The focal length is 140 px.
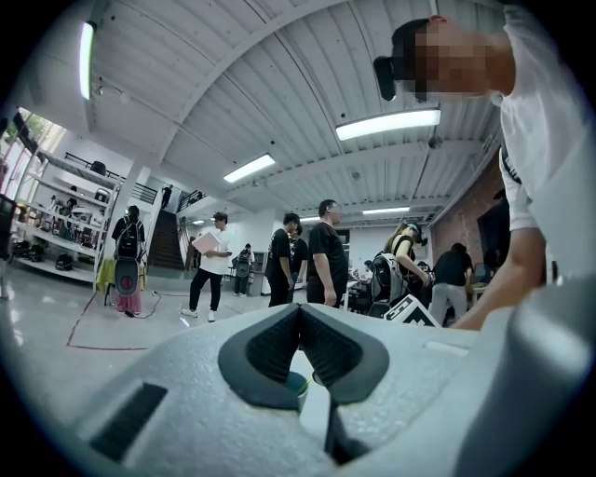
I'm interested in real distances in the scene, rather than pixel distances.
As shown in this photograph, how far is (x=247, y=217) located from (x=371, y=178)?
403.5 centimetres

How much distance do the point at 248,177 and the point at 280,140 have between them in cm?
143.6

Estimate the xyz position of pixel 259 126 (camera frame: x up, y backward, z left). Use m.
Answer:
(1.682, -1.756, 0.585)

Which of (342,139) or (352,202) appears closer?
(342,139)

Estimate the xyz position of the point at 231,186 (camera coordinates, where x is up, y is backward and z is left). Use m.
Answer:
(1.411, -3.567, 1.852)

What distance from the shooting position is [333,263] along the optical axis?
103.5cm

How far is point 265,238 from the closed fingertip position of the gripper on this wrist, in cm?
433.9

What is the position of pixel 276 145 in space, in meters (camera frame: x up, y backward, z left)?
(1.577, -2.149, 0.378)

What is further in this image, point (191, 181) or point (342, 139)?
point (191, 181)

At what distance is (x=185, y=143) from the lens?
196.4 cm

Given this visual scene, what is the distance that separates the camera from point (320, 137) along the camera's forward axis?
75.21 inches

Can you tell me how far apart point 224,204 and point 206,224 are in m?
1.822

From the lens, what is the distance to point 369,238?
4.412 metres

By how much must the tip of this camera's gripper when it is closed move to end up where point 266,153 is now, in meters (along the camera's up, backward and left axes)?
(1.288, -1.742, 0.466)

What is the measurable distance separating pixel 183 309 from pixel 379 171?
14.523 feet

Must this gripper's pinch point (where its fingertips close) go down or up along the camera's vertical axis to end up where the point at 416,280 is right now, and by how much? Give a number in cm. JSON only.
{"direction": "down", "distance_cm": 31.2}

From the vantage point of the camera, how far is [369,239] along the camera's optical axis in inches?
173.52

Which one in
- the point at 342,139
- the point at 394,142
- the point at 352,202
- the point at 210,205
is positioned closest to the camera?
the point at 342,139

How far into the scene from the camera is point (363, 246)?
14.570 feet

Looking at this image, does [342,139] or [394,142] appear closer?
[342,139]

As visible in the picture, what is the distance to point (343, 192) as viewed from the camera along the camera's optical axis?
3.446 metres

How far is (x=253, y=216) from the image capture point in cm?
470.0

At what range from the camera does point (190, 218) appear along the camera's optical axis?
5328 mm

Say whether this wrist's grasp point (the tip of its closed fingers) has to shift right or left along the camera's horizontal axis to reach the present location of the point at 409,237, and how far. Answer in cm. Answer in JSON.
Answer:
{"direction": "right", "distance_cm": 96.2}

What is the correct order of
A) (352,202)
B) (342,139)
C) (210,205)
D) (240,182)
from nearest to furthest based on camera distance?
(342,139) < (240,182) < (352,202) < (210,205)

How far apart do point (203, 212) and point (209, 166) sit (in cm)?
306.2

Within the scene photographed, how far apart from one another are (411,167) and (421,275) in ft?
7.969
